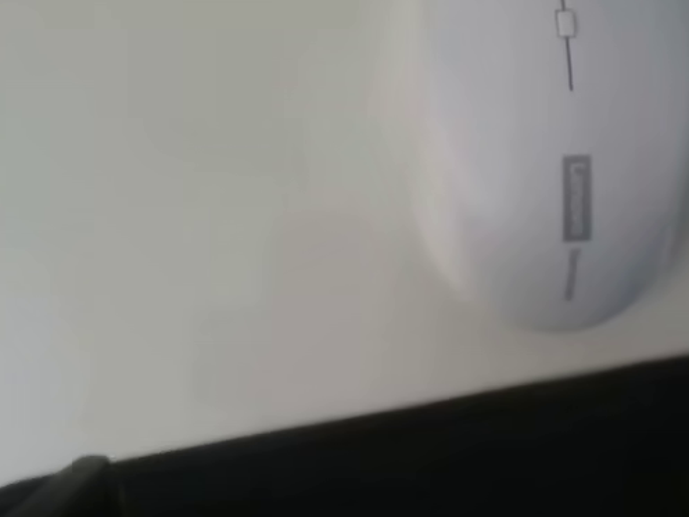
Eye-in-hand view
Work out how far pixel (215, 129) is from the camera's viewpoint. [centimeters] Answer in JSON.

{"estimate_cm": 19.9}

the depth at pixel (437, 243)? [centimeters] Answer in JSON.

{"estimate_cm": 18.9}

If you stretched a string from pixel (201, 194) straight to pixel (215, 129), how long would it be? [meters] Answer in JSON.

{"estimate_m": 0.016}

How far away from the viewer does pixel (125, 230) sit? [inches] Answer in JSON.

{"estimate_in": 7.8}

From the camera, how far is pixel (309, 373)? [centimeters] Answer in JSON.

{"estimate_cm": 19.7}

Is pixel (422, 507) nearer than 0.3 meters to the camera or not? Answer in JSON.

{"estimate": true}

